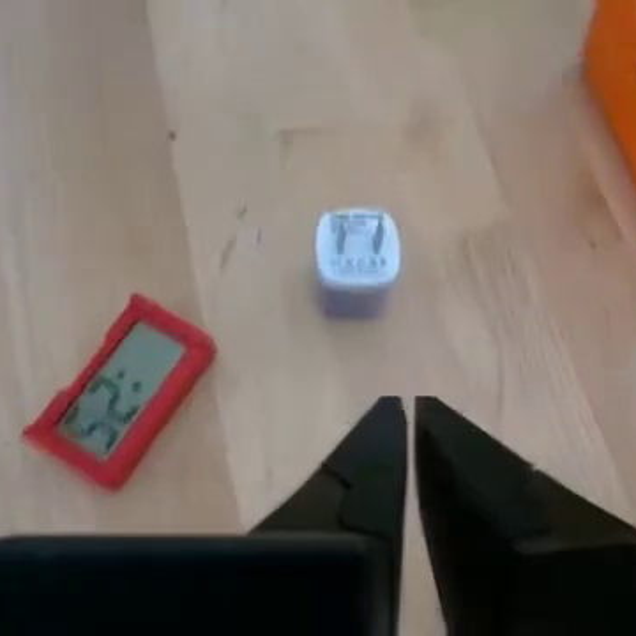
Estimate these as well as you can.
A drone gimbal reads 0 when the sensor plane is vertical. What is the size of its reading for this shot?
About 69 degrees
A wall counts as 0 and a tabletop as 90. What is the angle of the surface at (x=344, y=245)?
About 85 degrees
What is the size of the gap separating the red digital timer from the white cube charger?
About 1.6 inches
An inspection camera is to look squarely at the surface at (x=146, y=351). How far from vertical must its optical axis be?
About 2 degrees
